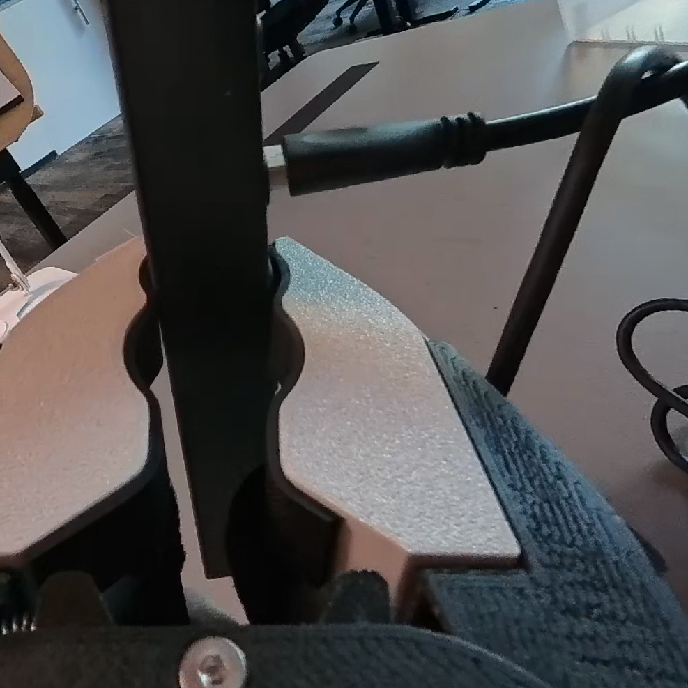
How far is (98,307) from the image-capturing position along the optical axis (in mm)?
94

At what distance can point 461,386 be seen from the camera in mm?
92

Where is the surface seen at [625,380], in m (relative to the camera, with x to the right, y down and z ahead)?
(0.104, 0.012, 0.256)

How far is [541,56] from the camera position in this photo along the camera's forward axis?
0.521 meters

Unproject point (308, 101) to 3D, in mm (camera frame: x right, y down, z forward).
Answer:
(-50, -297, 662)

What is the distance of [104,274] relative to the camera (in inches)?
4.01

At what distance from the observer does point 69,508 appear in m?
0.064

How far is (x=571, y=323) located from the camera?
285mm

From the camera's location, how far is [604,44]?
0.496 meters

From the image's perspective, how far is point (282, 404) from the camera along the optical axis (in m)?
0.083

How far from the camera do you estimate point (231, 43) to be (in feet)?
0.248

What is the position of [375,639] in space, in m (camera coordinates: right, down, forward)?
(0.002, 0.027, 0.057)
